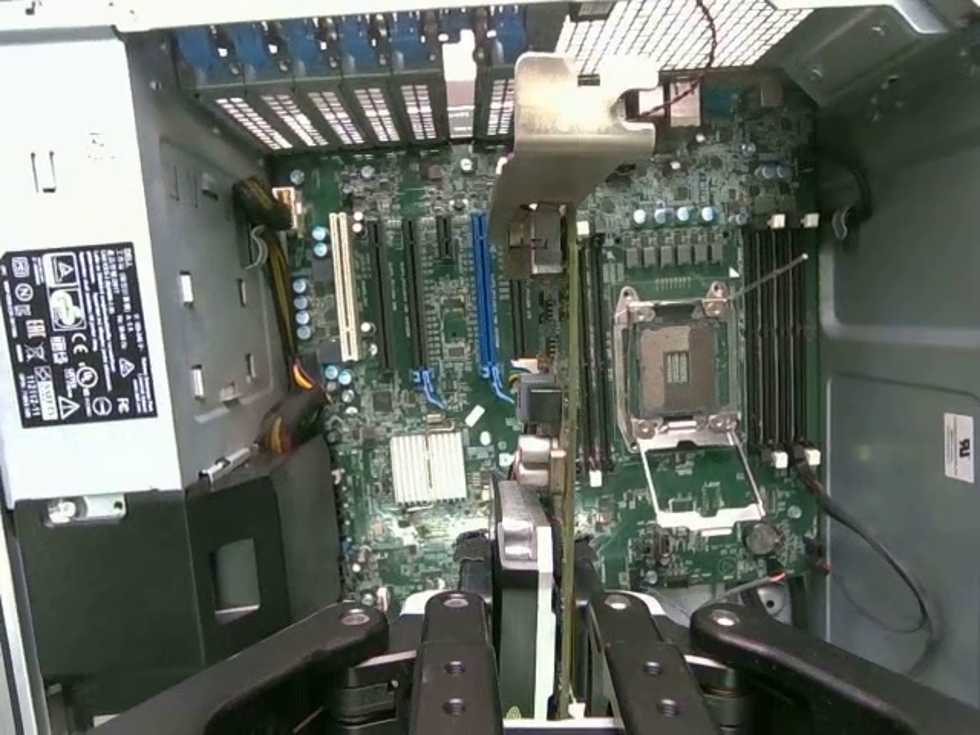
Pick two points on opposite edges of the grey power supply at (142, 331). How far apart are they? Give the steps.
True span ~ 15.6 cm
Opposite edges: (142, 69), (142, 490)
Span in the image = 490 - 69 = 421 px
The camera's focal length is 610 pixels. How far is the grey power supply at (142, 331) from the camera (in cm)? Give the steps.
Distance from the camera = focal length * true span / span in the image = 610 * 15.6 / 421 = 22.6 cm
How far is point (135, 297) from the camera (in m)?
0.218
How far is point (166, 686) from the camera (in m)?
0.232
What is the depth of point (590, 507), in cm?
37.9
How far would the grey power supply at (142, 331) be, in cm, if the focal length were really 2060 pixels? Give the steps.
Distance from the camera = focal length * true span / span in the image = 2060 * 15.6 / 421 = 76.3 cm
